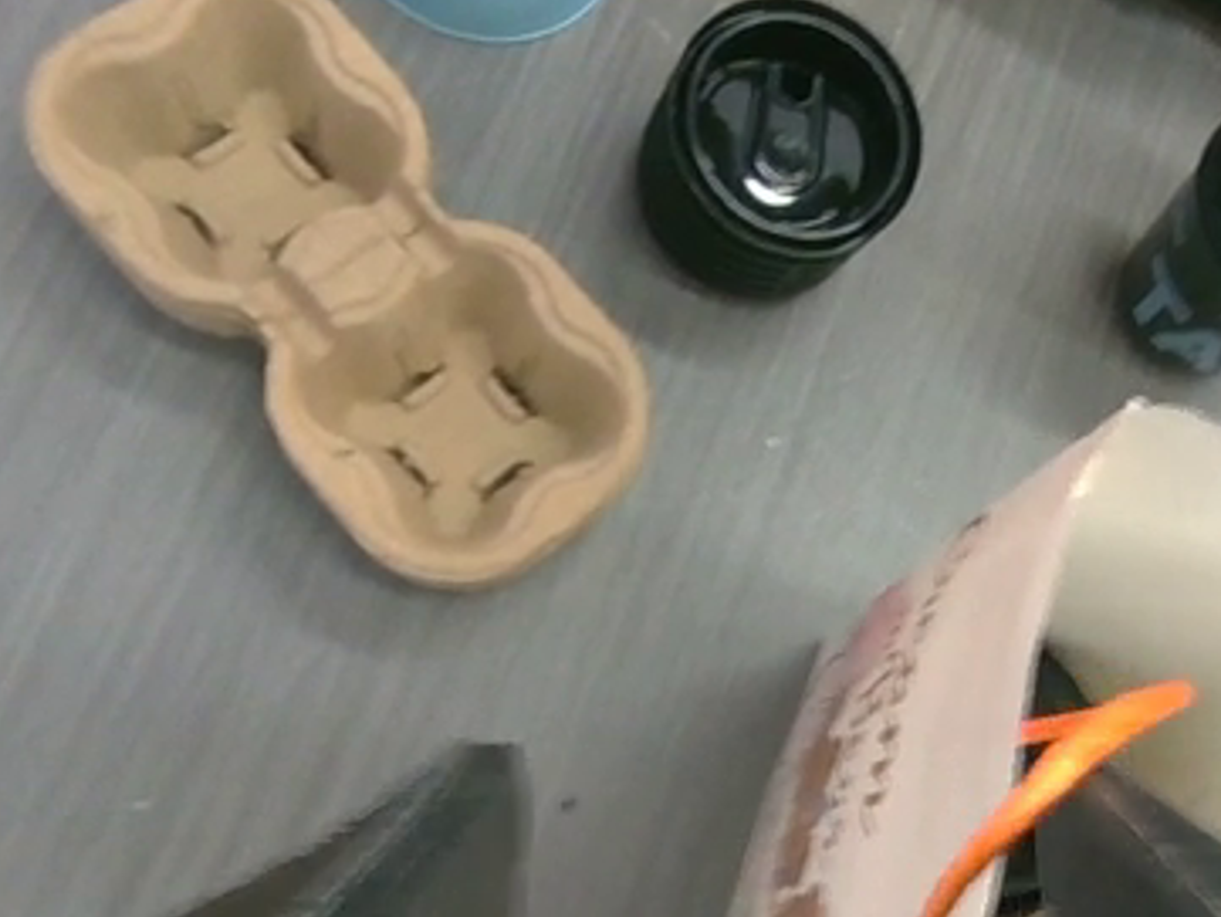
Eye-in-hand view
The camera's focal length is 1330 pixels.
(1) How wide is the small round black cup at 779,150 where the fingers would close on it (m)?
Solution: approximately 0.087 metres
